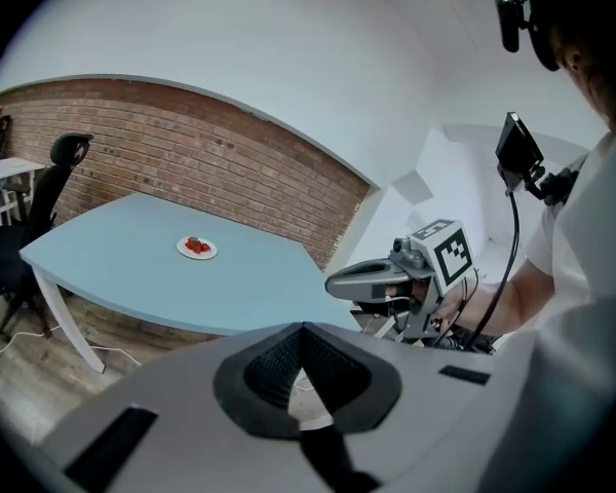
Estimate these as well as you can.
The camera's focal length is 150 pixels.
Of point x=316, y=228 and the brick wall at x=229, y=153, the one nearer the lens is the brick wall at x=229, y=153.
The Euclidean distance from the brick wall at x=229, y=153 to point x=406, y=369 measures 1.050 m.
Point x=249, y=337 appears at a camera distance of 0.078 m.
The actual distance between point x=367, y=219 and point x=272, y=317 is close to 1.024 m.
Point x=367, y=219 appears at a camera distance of 1.166 m.
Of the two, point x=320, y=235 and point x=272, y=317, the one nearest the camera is point x=272, y=317.
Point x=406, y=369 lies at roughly 0.048 m from the camera.
